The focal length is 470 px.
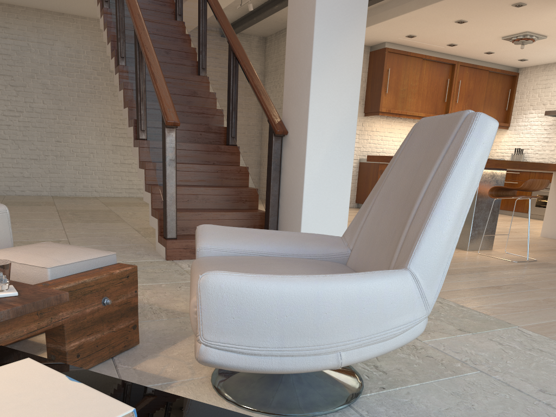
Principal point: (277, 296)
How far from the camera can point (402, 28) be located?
23.5 ft

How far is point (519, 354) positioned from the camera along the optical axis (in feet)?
7.26

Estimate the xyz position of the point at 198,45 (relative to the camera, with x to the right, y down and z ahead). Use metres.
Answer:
(-0.90, -2.86, 5.39)

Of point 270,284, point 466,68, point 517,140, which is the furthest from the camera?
point 517,140

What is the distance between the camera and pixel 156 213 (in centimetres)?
393

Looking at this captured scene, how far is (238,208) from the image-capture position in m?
4.42

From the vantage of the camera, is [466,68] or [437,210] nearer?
[437,210]

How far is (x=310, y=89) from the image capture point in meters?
3.52

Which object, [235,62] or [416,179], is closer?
[416,179]

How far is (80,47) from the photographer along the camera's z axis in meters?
7.75

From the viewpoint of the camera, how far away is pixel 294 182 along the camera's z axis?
3.85 metres

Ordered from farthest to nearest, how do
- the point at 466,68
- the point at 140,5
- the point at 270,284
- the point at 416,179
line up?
the point at 466,68 → the point at 140,5 → the point at 416,179 → the point at 270,284

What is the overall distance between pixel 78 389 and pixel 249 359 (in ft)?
1.57

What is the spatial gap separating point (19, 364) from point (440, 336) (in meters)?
1.97

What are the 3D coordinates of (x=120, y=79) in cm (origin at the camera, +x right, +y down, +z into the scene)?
(-167, -231, 503)

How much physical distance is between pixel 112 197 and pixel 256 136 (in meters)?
5.08

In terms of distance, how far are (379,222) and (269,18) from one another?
7.42 m

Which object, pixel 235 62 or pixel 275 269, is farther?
pixel 235 62

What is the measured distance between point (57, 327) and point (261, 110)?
3.08 metres

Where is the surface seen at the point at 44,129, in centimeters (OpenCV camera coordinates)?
(-386, -277, 784)

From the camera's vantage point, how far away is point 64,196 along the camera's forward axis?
816 cm

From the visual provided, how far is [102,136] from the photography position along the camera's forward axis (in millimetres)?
8252

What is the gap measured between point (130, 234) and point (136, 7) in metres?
2.08
